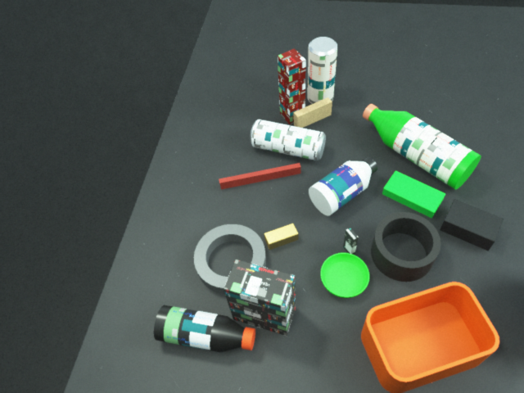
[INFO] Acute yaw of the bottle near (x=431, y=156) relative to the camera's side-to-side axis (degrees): 47°
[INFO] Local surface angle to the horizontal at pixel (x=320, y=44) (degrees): 0°
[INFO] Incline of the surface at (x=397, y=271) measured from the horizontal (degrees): 90°
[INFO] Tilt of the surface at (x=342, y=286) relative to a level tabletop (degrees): 0°
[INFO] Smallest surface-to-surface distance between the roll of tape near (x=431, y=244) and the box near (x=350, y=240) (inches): 1.0 inches
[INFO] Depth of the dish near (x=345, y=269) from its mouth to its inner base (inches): 0.6 inches
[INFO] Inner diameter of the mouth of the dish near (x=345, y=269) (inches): 2.8 inches
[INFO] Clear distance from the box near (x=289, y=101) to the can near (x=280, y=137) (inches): 1.3 inches
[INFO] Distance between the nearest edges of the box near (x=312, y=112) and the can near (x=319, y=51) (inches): 0.4 inches
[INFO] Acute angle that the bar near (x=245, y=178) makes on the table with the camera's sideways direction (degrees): 11°
